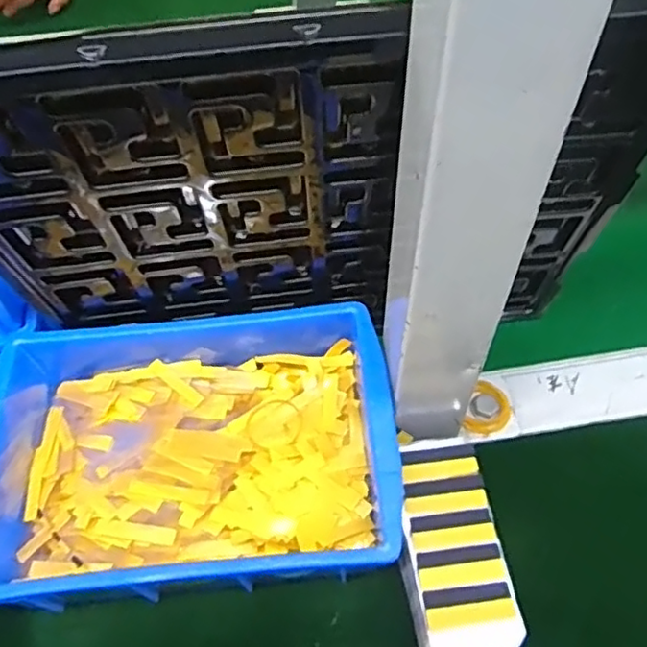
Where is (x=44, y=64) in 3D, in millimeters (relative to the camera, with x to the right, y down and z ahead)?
(-84, -78, 187)

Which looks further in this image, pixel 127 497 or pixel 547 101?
pixel 127 497

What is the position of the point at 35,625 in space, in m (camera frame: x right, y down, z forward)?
(-0.143, 0.150, 0.323)

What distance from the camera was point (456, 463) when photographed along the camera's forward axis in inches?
12.78

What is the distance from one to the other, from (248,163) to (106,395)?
6.83 inches

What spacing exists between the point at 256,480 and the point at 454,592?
0.108 metres

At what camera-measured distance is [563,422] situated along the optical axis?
0.368 meters

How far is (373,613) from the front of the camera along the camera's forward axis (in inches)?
12.44

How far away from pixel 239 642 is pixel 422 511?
110 mm

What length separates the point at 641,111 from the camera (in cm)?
23.9

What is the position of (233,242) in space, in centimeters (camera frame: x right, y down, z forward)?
(-4.2, -3.8, 29.3)

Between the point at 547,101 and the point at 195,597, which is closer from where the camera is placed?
the point at 547,101

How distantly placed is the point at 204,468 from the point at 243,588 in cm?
6.3

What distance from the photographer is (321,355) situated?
0.366m

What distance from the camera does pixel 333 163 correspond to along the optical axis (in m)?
0.248

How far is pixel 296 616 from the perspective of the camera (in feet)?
1.047

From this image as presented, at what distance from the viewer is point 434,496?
0.314 m

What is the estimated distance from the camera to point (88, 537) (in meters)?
0.316

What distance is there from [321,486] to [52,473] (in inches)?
5.58

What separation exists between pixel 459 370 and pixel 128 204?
0.532ft

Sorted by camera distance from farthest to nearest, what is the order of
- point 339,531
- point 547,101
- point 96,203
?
point 339,531 → point 96,203 → point 547,101

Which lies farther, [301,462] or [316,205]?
[301,462]

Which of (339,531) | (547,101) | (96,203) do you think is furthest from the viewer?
(339,531)
